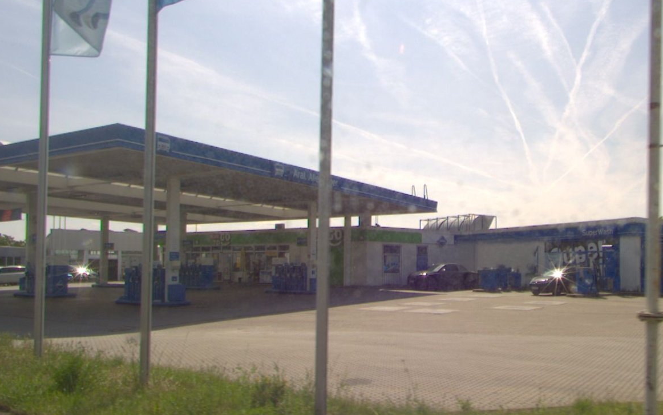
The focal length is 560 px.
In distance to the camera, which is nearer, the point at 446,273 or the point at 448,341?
the point at 448,341

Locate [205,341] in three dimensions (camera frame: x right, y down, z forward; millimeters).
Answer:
(-2659, 2774, 12346)

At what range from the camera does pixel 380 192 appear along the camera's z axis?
29.7 meters

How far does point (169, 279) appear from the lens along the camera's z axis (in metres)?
23.5

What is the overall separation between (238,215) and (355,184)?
592 inches

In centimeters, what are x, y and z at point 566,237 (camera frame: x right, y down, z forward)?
(1380, 163, 3133)

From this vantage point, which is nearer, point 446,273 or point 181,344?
point 181,344

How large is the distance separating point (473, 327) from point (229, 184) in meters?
15.0

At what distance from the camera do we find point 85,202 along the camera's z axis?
37.9 metres

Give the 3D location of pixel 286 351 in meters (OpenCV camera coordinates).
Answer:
(-0.84, 2.65, 10.77)

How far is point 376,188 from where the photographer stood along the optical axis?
2943 cm

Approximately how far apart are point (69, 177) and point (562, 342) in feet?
79.8

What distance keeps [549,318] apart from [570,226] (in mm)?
16287

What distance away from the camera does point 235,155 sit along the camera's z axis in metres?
21.9

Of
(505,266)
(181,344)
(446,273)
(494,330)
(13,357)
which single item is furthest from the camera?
(446,273)

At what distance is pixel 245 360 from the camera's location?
32.0 feet

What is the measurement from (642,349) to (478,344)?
3.53 meters

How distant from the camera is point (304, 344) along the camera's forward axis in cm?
1179

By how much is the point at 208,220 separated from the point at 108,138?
26685mm

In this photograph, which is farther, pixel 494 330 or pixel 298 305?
pixel 298 305

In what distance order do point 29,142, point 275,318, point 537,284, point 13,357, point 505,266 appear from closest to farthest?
point 13,357 < point 275,318 < point 29,142 < point 537,284 < point 505,266

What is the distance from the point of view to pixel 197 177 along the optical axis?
78.2 feet

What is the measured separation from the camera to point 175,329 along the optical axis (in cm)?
1531
